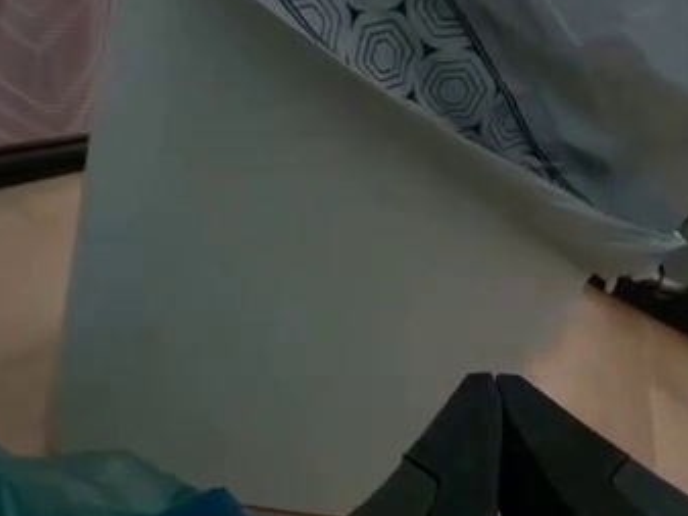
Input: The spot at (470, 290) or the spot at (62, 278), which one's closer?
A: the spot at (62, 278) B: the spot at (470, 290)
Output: B: the spot at (470, 290)
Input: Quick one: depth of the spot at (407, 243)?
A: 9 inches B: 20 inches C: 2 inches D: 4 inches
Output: A: 9 inches
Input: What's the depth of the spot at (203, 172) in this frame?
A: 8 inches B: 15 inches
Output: A: 8 inches
